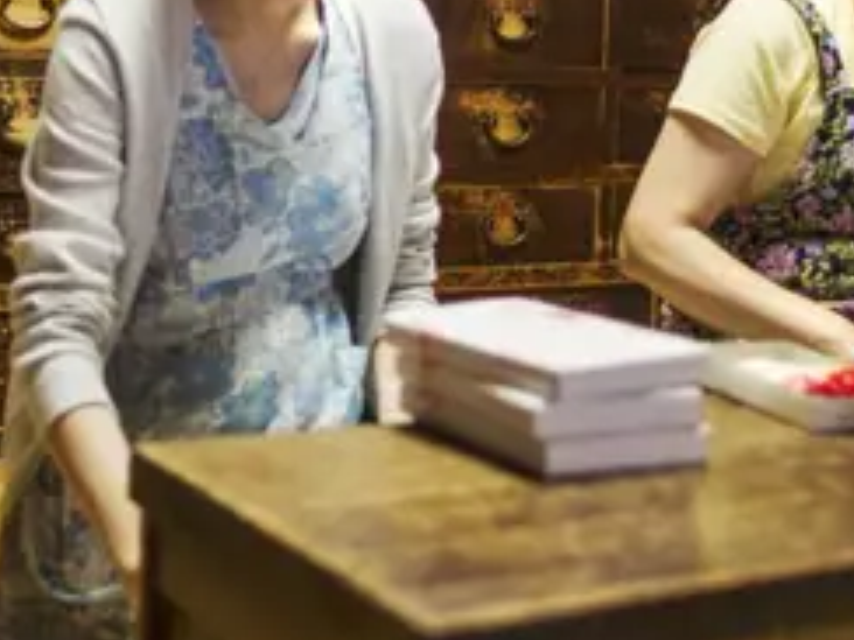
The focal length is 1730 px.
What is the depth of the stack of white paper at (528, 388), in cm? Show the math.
Opposite edges: (399, 386), (702, 392)
True size ~ 18.2 cm
Size in the image = sqrt((702 - 399)**2 + (392 - 386)**2) = 303 px
Depth = focal length * true size / size in the image = 1730 * 18.2 / 303 = 103.9 cm
